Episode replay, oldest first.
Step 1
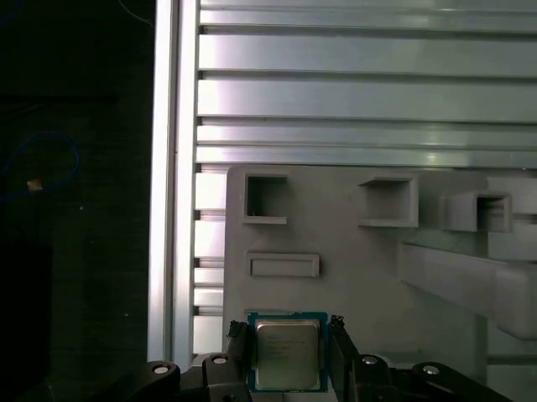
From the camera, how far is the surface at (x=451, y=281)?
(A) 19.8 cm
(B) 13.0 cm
(A)
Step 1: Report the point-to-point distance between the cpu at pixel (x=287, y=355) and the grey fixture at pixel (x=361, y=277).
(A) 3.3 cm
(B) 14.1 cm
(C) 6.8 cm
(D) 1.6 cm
(B)
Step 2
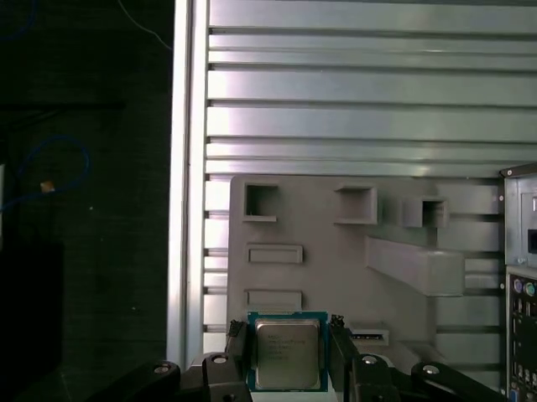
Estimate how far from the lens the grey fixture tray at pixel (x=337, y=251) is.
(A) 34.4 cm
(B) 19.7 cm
(A)
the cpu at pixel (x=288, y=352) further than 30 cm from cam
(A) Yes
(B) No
(B)
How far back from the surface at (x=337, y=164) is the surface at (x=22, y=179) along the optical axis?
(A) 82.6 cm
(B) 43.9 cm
(A)
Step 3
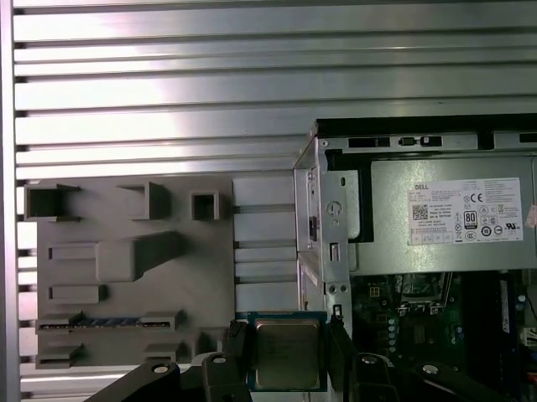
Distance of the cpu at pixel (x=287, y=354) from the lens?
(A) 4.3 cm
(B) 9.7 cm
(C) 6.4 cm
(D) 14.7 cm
(D)
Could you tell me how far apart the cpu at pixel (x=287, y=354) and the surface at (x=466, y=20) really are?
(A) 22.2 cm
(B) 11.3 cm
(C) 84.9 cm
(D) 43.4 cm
(D)
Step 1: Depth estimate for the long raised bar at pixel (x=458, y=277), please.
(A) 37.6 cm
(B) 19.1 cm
(B)
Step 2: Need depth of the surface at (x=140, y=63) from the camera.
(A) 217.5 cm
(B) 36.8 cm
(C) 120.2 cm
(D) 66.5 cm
(C)
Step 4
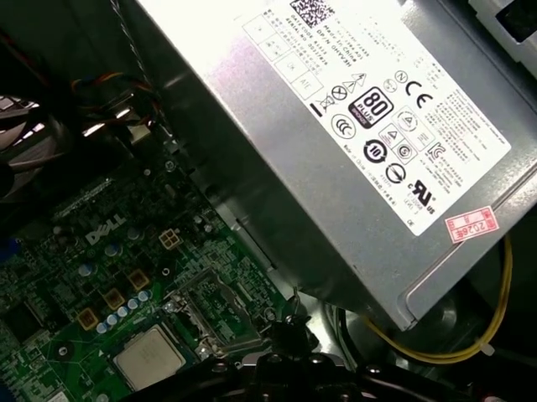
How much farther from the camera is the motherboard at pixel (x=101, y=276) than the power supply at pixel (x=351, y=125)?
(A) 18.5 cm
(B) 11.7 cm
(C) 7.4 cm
(B)
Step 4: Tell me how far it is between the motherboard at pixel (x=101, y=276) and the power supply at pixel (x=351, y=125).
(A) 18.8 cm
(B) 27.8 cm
(A)
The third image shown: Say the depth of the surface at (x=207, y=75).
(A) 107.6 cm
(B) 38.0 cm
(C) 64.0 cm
(B)
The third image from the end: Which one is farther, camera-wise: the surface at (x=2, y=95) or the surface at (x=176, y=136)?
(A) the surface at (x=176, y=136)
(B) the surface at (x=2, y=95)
(B)
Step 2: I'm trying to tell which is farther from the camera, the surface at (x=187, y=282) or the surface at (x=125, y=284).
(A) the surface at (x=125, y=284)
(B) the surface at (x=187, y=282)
(A)
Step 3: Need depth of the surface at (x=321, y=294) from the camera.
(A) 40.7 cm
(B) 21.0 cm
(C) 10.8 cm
(B)
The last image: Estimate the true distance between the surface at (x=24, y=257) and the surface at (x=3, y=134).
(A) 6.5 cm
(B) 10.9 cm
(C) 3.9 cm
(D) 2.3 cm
(B)
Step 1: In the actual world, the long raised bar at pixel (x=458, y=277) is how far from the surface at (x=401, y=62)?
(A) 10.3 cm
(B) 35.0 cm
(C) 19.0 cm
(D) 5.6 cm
(C)
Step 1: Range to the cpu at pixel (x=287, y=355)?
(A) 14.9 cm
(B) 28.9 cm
(A)
